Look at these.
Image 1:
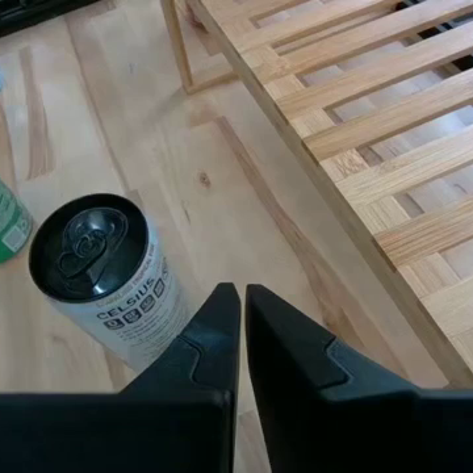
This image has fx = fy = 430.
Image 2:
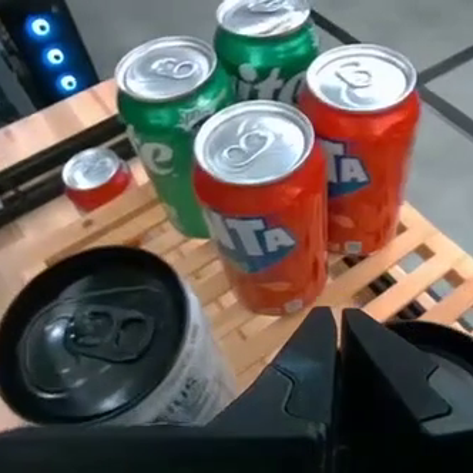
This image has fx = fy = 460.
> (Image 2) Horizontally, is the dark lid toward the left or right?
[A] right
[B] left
[B] left
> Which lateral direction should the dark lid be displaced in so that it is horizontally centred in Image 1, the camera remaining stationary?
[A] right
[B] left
[A] right
